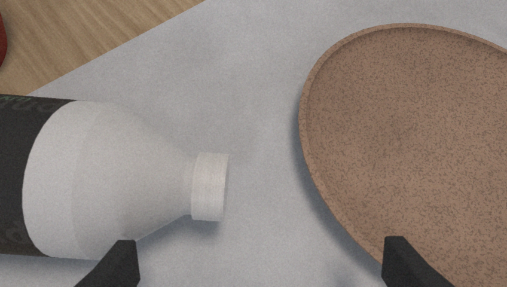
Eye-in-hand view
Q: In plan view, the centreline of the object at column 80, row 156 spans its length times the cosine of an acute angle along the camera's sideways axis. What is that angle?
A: 3°.
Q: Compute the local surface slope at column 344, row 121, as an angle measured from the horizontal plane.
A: 0°.
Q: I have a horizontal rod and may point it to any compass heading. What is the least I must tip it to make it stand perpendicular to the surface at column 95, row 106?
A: 52°.
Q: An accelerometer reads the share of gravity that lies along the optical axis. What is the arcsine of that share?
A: 62°.
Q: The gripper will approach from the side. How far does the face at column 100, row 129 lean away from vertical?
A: 54°.
